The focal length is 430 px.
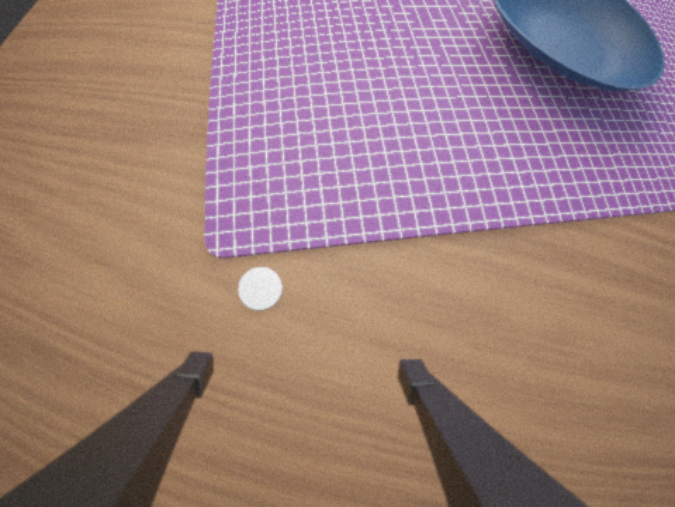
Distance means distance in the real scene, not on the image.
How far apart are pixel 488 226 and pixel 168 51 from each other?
10.89 inches

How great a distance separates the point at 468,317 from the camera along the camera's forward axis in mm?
226

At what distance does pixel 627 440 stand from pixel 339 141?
0.258m

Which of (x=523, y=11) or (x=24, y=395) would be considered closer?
(x=24, y=395)

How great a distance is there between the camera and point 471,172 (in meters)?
0.255

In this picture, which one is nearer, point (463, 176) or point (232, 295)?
point (232, 295)

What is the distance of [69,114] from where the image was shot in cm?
28.3

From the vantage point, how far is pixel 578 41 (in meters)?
0.297

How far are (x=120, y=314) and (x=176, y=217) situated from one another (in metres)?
0.069

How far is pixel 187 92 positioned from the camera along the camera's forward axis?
284 mm

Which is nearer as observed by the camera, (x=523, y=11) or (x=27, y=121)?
(x=27, y=121)

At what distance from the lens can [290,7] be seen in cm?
31.2

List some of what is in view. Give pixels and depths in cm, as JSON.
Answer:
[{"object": "coin", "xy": [260, 289], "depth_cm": 23.1}, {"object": "bowl", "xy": [588, 41], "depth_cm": 29.8}]

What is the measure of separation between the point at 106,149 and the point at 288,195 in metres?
0.143

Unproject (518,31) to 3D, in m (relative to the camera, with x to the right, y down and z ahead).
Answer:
(0.128, -0.154, 0.254)

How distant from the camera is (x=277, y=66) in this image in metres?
0.287

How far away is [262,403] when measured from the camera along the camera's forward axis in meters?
0.211

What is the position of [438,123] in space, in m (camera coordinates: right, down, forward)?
(0.067, -0.085, 0.268)
